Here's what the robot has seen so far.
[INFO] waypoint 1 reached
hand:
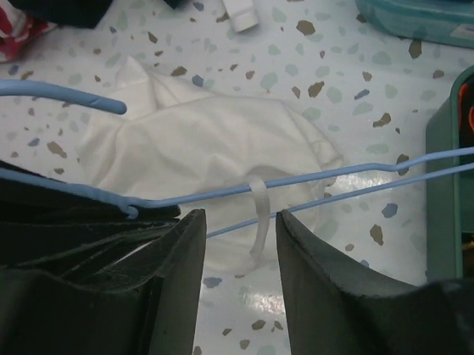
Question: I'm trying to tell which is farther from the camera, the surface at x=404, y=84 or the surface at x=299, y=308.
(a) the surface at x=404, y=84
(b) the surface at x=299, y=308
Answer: a

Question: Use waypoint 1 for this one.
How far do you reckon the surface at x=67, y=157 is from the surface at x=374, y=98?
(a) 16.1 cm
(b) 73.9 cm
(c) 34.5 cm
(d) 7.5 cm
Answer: c

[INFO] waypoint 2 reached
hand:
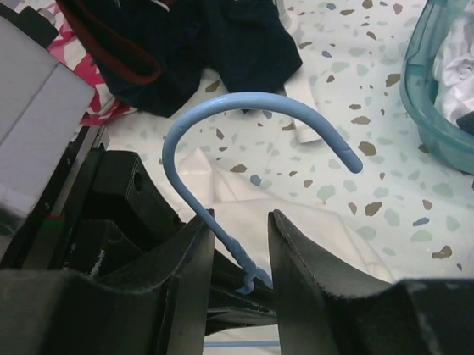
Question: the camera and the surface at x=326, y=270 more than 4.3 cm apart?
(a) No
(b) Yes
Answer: b

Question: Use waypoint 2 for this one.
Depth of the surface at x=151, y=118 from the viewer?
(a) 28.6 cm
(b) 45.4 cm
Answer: b

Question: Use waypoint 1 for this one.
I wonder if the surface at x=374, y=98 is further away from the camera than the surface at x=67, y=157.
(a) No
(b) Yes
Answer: a

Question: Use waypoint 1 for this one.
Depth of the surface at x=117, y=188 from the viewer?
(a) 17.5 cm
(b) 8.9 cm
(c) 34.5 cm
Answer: c

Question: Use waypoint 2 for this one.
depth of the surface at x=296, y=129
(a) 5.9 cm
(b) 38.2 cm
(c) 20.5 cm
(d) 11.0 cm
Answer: b

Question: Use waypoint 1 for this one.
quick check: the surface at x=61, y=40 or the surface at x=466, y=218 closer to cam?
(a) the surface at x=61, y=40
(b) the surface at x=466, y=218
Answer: b

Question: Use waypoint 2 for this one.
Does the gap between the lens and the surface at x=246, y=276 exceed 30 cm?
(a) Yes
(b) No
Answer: b

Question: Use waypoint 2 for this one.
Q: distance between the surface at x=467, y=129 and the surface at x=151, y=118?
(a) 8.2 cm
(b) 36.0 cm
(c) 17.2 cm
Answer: b

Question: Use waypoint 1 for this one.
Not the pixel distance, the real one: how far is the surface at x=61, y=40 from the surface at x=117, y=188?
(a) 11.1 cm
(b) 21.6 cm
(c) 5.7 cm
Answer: b

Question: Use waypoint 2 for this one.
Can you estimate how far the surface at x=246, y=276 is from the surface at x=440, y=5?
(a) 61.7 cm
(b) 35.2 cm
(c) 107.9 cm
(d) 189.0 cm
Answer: b

